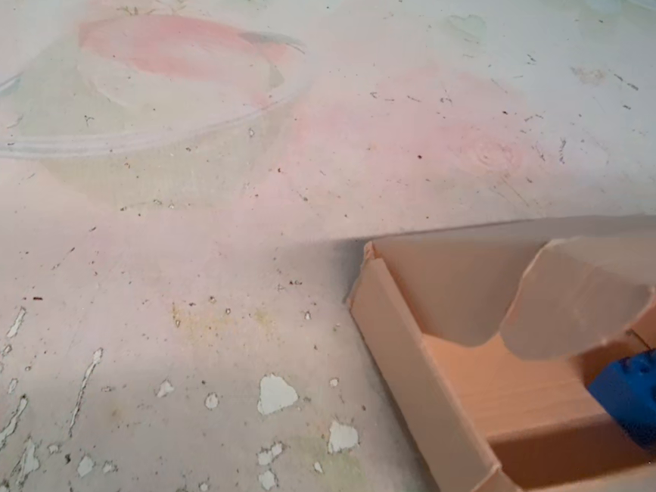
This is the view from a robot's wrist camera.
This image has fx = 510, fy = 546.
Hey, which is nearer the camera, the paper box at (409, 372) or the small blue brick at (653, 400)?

the paper box

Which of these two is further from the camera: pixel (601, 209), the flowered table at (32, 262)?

pixel (601, 209)

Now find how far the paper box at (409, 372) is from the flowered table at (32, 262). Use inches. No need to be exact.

8 in

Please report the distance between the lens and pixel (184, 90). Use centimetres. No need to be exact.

36 cm

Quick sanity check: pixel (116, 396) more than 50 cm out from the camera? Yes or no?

no

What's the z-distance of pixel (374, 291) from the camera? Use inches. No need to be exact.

11 in

